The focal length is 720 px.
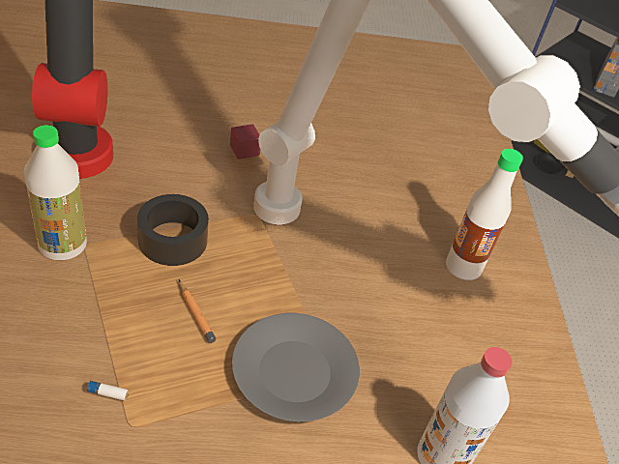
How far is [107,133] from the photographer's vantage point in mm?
1219

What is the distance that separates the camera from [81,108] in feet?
3.597

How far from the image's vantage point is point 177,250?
1059 mm

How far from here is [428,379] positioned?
3.297 feet

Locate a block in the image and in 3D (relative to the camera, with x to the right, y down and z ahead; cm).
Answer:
(245, 141), at (-11.1, -15.6, 124.7)

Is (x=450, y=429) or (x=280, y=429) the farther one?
(x=280, y=429)

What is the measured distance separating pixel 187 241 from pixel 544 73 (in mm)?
586

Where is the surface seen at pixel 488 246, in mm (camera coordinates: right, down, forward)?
(270, 21, 1093)

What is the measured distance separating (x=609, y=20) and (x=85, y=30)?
62.64 inches

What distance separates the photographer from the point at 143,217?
3.527 ft

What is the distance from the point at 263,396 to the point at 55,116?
53.9cm

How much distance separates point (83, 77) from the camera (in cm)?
109.4

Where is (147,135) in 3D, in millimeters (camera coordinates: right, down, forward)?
(-287, -171, 1283)

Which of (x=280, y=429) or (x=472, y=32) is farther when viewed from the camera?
(x=280, y=429)

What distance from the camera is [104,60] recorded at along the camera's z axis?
1424mm

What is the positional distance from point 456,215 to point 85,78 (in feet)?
2.116

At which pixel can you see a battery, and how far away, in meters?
(107, 391), 0.908 meters

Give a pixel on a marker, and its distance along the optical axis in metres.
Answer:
(197, 314), 1.010 metres

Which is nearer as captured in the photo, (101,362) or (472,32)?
(472,32)

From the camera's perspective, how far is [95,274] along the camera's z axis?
3.446 feet
